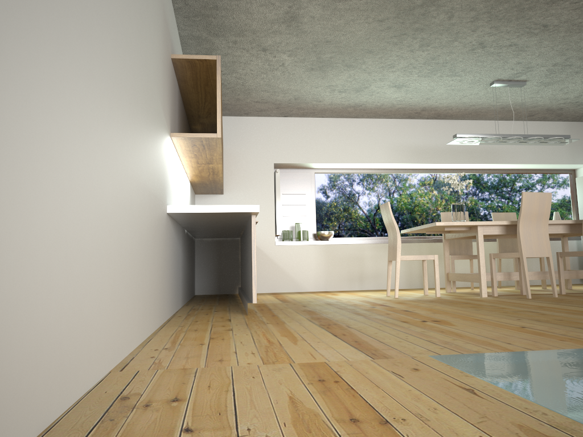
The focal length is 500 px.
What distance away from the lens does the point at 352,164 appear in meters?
7.28

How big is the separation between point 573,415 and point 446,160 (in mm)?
6518

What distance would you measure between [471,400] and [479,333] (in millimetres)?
1334

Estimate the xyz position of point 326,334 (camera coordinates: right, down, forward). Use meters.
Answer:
(0.18, 0.68, 2.61)

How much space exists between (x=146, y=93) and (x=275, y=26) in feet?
6.97

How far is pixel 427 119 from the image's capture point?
7.42 metres

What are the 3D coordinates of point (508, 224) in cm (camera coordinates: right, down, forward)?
(218, 21, 506)

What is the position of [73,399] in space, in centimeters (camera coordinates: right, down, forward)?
(-59, 53, 137)

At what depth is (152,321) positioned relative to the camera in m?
2.83

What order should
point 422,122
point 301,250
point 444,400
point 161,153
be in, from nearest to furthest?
point 444,400 → point 161,153 → point 301,250 → point 422,122

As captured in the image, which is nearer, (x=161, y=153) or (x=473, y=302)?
(x=161, y=153)

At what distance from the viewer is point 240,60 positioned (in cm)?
515

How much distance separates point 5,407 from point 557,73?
6.22m

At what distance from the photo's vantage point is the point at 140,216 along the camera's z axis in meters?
2.47

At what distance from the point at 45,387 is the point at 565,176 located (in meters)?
8.54

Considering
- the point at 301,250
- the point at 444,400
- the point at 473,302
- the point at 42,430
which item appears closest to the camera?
the point at 42,430

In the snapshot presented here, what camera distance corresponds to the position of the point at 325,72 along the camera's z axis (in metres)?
5.52

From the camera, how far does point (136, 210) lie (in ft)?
7.70

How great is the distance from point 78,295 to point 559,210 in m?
8.15

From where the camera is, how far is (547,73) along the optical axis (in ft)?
18.7

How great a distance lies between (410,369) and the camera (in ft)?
5.62

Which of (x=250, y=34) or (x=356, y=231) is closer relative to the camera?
(x=250, y=34)

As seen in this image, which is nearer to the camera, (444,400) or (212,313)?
(444,400)
